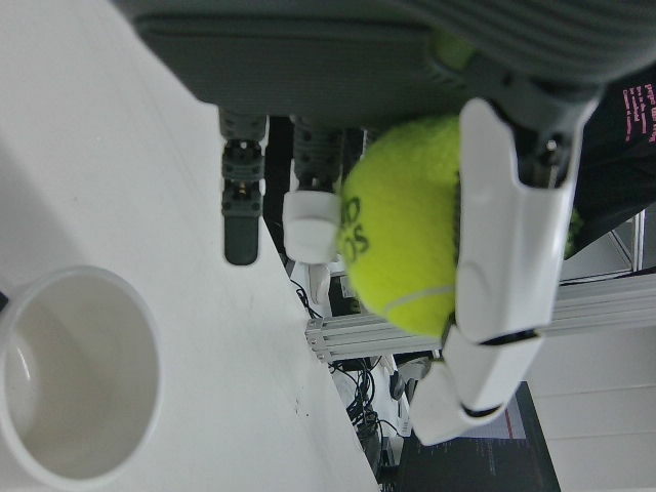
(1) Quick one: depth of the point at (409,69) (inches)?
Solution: 3.3 inches, roughly.
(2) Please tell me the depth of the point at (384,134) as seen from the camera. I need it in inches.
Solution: Estimated at 4.4 inches.
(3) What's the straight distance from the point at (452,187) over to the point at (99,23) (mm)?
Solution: That's roughly 393 millimeters.
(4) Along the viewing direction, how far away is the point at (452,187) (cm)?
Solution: About 10.2 centimeters from the camera.
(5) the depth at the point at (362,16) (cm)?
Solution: Approximately 7.4 centimeters.
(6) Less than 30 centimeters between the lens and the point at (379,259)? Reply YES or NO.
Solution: YES
